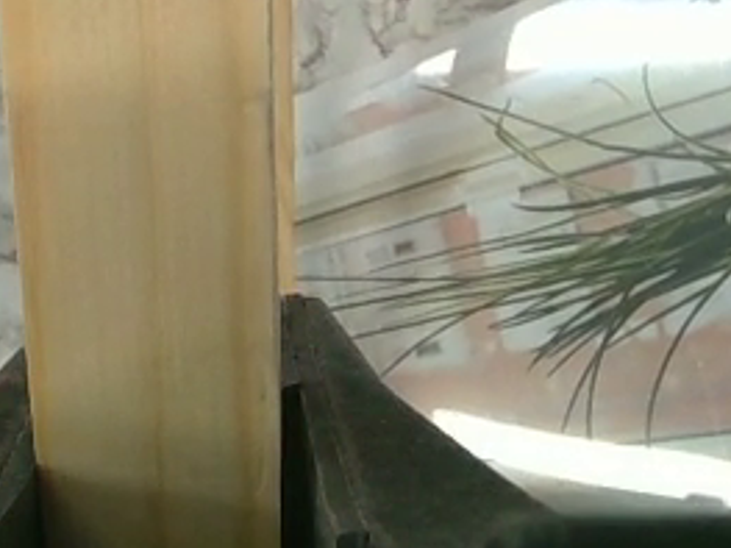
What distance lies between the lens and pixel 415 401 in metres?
0.462

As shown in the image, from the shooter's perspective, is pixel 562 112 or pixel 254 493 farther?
pixel 562 112

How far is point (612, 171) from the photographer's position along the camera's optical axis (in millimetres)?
403

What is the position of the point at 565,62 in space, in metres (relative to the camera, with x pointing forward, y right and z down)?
(0.411, 0.074, -0.079)

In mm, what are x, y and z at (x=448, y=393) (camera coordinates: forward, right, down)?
(452, 32, 47)

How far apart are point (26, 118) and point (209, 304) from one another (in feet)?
0.065

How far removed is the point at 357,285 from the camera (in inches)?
18.75

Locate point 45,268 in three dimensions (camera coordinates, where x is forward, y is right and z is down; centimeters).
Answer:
(8.2, -2.5, 0.0)

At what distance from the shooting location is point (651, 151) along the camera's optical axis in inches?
15.52

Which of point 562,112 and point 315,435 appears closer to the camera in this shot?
point 315,435

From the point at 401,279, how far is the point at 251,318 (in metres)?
0.378

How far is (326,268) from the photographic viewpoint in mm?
484

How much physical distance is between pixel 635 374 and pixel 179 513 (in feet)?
1.097

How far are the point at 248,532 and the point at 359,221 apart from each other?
0.387 metres

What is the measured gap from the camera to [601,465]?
1.362 feet

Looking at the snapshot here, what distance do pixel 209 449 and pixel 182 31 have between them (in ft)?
0.108

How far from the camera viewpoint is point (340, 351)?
0.386 feet

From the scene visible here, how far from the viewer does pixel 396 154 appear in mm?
460

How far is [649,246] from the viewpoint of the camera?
39.8 cm
